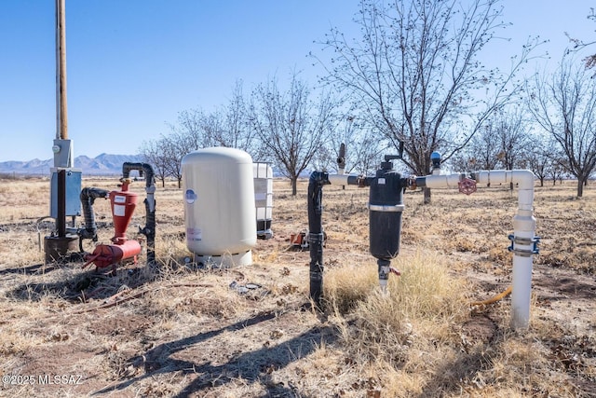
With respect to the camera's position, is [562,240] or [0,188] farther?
[0,188]

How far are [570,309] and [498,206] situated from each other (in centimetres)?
1305

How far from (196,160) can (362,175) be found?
2.23 metres

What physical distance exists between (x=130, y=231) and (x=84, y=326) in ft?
16.4

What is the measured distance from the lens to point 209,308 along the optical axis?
3641 millimetres

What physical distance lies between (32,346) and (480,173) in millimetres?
3657

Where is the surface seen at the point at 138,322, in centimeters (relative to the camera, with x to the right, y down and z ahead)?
(-138, 107, 345)

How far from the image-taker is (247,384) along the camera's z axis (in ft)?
8.10

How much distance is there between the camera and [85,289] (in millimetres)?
4504

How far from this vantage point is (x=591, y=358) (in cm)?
266

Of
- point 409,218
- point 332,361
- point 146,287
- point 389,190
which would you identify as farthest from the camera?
point 409,218

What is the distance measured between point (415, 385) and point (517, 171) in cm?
169

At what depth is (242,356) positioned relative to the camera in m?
2.81

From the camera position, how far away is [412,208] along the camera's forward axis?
48.1 ft

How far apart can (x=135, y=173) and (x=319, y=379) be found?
4.20 meters

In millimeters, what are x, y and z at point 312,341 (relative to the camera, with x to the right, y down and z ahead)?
(108, 1062, 2965)

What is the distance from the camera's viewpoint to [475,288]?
427 centimetres

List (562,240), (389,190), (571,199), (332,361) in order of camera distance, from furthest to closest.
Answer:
1. (571,199)
2. (562,240)
3. (389,190)
4. (332,361)

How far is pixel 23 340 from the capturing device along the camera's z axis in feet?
10.0

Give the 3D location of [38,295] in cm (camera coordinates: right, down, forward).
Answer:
(-269, 100, 413)

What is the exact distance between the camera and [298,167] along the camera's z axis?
22.4 m

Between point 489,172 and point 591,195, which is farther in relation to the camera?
point 591,195

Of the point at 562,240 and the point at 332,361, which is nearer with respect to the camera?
the point at 332,361
